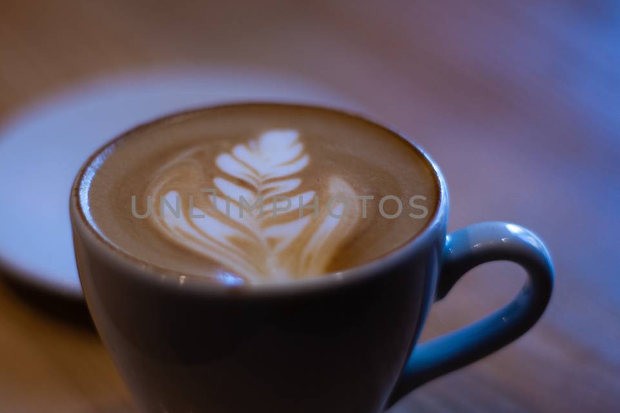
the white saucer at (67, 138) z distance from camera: 517 mm
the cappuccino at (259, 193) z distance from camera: 372 mm
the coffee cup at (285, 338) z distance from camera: 331 mm
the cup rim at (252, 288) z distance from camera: 325 mm
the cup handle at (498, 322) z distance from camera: 371 mm
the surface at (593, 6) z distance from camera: 641 mm
